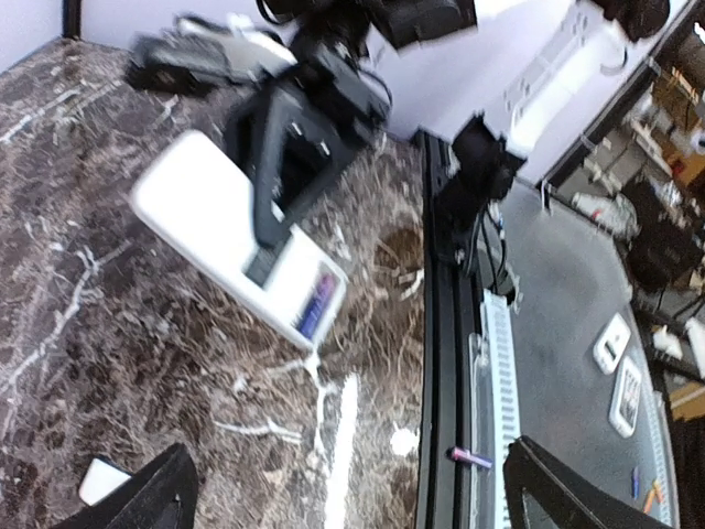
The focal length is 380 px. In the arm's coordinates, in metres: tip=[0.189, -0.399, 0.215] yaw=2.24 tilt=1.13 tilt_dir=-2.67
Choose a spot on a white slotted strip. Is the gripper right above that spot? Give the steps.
White slotted strip: pixel (498, 319)
Spot straight below the gripper: (250, 497)
Gap right in the image ≈ 0.277 m
Gap up in the image ≈ 0.205 m
Image right, in the arm's axes = (cos(yaw), sin(yaw)) = (cos(2.24), sin(2.24)) = (-0.620, 0.784)
Image up, in the arm's axes = (-sin(yaw), cos(yaw)) = (-0.784, -0.620)
Move = gap right × image right + gap up × image up = 0.277 × (-0.620, 0.784) + 0.205 × (-0.784, -0.620) = (-0.332, 0.090) m
Target = tip + move = (0.189, -0.399) + (-0.332, 0.090) = (-0.143, -0.309) m
Distance to move = √((-0.332)² + 0.090²) = 0.344 m
Lined up (within 0.02 m)? 0.344 ≥ 0.02, so no
